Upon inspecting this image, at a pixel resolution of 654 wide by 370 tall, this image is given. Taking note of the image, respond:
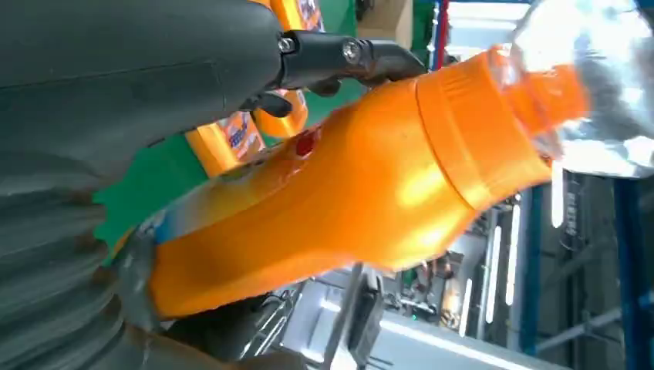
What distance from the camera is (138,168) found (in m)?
0.333

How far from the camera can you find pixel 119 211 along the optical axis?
0.317 m
